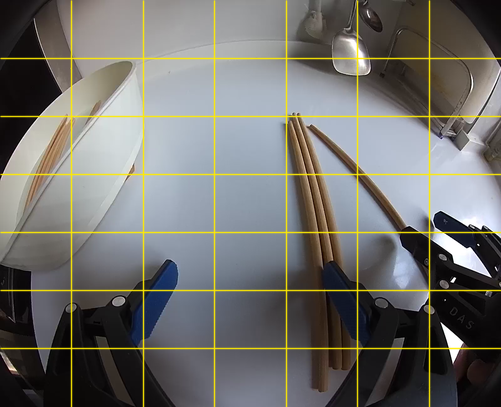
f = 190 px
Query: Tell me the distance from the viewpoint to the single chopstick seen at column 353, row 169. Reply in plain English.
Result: Estimated at 16.0 centimeters.
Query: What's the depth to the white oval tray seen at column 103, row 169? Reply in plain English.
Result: It's about 11.0 centimeters away.
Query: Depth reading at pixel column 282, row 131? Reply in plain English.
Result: Looks like 18.2 centimeters.
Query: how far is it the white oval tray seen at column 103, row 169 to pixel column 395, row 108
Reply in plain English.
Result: Close to 40.7 centimeters.
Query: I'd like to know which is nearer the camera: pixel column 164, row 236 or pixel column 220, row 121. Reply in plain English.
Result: Closer: pixel column 164, row 236
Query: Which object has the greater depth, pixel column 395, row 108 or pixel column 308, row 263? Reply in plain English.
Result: Pixel column 395, row 108 is more distant.
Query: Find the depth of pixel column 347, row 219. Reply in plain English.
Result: Roughly 13.8 centimeters from the viewpoint.
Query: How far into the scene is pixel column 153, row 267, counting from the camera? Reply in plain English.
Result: I'd say 12.3 centimeters.
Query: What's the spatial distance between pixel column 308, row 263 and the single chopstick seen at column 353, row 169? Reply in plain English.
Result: Roughly 10.1 centimeters in a straight line.
